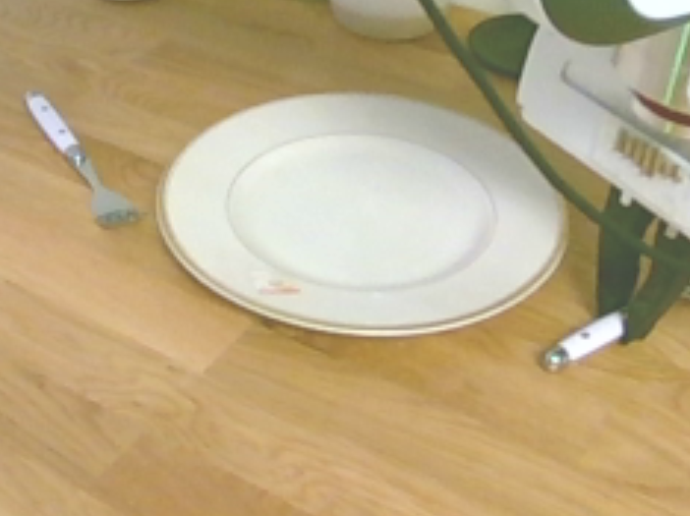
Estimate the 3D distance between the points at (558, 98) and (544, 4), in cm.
19.4
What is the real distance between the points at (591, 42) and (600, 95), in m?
0.157
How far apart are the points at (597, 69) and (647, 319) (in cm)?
14.0
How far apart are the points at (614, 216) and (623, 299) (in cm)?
5.5
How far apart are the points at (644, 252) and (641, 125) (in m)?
0.087
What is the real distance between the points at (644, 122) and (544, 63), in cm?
6.8
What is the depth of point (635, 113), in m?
0.566
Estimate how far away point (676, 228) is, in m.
0.576
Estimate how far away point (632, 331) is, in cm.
63.3
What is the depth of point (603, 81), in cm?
57.8
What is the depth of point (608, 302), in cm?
64.2
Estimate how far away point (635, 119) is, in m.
0.568
